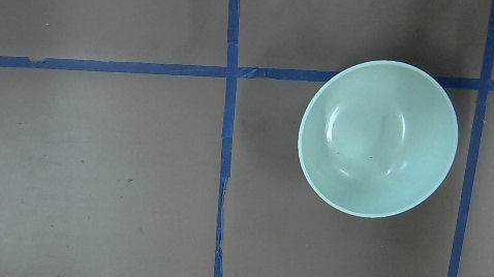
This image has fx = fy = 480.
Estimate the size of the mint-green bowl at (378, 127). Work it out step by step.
Real span ≈ 13.3 cm
Opposite edges: (299, 139), (457, 139)
Apparent span = 457 − 299 = 158 px
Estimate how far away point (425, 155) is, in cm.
43.5
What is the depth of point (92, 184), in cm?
47.8
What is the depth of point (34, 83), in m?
0.458
